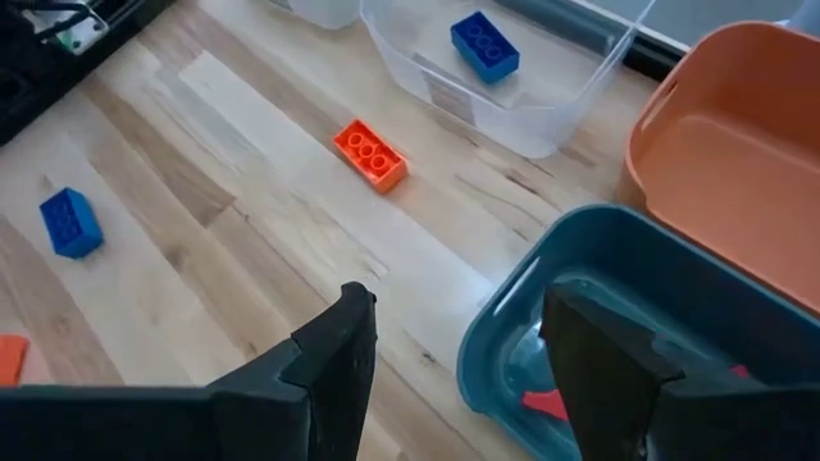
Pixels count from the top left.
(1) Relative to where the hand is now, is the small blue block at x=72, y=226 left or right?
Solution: left
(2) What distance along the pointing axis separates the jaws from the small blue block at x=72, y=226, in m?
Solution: 0.270 meters
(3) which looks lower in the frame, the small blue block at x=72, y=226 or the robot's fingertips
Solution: the robot's fingertips
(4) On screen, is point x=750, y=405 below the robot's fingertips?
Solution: yes
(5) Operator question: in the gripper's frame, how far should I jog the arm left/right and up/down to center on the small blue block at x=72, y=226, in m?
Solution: left: 0.335 meters, then down: 0.073 meters
